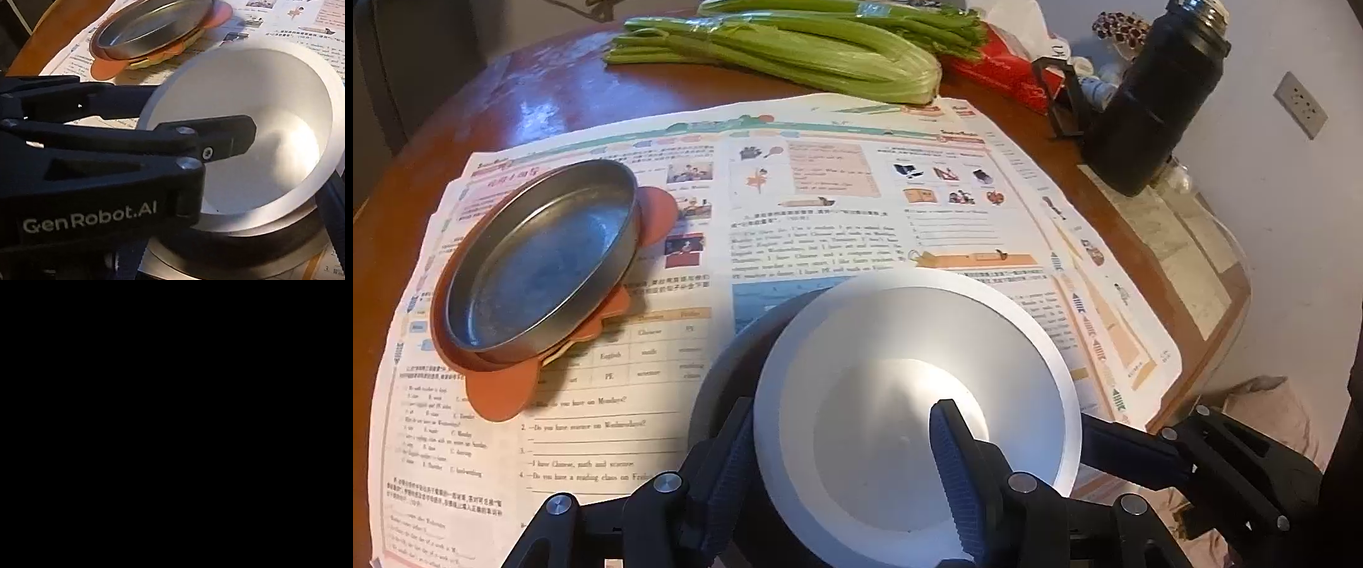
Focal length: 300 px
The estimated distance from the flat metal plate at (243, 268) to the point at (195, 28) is 21.8 cm.
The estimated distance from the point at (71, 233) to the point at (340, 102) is 11.6 cm.
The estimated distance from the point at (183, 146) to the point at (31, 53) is 47.9 cm.
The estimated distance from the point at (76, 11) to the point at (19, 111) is 46.6 cm.
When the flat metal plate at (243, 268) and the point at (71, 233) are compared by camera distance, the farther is the flat metal plate at (243, 268).
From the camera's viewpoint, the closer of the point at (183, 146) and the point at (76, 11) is the point at (183, 146).
